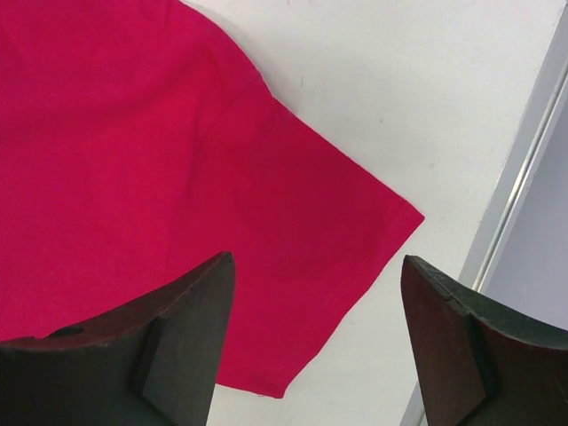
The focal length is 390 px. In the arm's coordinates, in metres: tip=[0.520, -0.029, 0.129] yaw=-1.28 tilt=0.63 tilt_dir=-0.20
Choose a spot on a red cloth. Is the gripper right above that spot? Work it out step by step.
Red cloth: at (138, 164)
Where the gripper would land: (263, 188)
Error right in the image ~ -0.072 m
Error up in the image ~ 0.020 m
Image right, in the arm's axes = (cos(yaw), sin(yaw)) = (cos(-1.28), sin(-1.28)) = (0.287, -0.958)
Image up, in the arm's axes = (-sin(yaw), cos(yaw)) = (0.958, 0.287)
Move = error right * image right + error up * image up = -0.072 * (0.287, -0.958) + 0.020 * (0.958, 0.287) = (-0.002, 0.075) m
Target = tip + move = (0.520, -0.029) + (-0.002, 0.075) = (0.518, 0.046) m
Distance to move = sqrt((-0.002)**2 + 0.075**2) = 0.075 m
Lined up (within 0.02 m)? 0.075 >= 0.02, so no
